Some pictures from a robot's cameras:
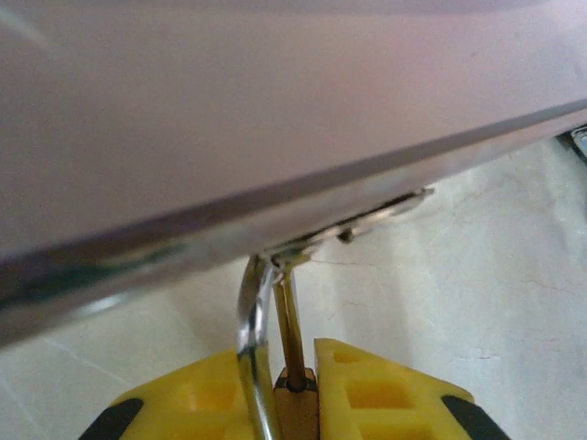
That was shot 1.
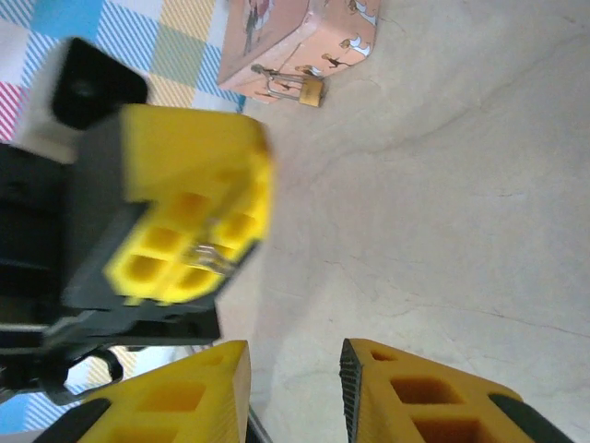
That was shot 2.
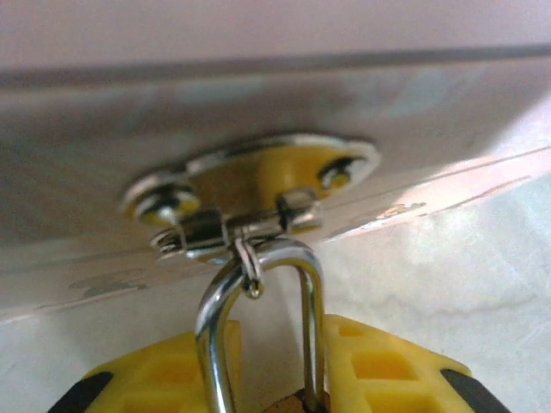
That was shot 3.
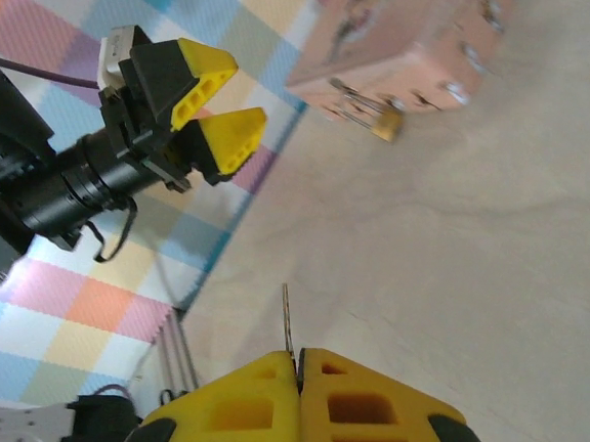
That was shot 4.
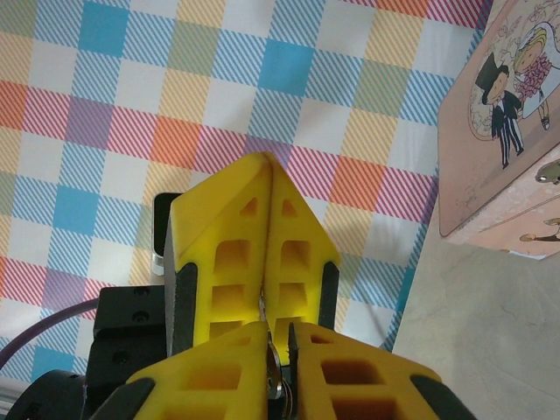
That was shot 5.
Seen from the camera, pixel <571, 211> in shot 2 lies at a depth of 21.1 centimeters.
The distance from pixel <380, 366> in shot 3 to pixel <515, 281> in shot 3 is 8.7 centimeters.
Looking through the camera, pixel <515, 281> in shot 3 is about 12.5 centimeters away.
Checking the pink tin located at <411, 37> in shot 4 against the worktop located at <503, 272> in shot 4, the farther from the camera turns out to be the pink tin.
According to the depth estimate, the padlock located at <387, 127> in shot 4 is 43.9 centimeters from the camera.
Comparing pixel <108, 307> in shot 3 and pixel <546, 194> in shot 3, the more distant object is pixel <546, 194> in shot 3.
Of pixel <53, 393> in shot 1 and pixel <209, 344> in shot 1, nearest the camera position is pixel <53, 393> in shot 1.
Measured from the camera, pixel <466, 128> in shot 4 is 36.9 centimeters away.
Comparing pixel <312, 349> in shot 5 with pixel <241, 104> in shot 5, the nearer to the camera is pixel <312, 349> in shot 5.
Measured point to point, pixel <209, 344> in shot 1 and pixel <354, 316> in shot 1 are 5.7 centimeters apart.
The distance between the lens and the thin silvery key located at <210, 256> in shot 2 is 11.6 centimeters.
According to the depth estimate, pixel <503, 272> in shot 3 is 12.5 centimeters from the camera.
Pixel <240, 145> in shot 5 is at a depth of 64.0 centimeters.
